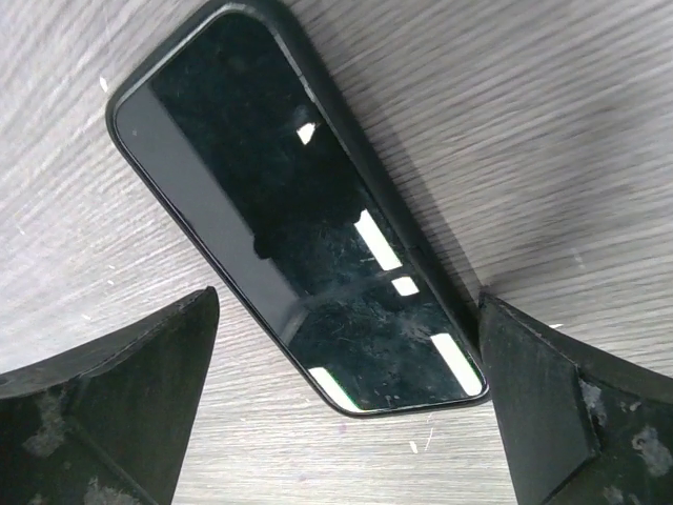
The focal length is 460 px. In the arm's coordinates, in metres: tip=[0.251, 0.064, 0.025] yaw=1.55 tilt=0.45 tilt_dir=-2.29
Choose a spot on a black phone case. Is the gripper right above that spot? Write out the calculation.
Black phone case: at (395, 210)
Spot straight below the gripper: (353, 290)
Offset right in the image: about 0.013 m
Offset up in the image: about 0.032 m
Image right, in the arm's axes = (cos(yaw), sin(yaw)) = (cos(1.55), sin(1.55)) = (0.021, 1.000)
Image up, in the arm's axes = (-sin(yaw), cos(yaw)) = (-1.000, 0.021)
Move = offset right * image right + offset up * image up = 0.013 * (0.021, 1.000) + 0.032 * (-1.000, 0.021) = (-0.032, 0.014) m
New position = tip + move = (0.251, 0.064) + (-0.032, 0.014) = (0.219, 0.078) m
Distance to move = sqrt((-0.032)^2 + 0.014^2) = 0.035 m
Lined up (within 0.02 m)? 0.035 >= 0.02, so no
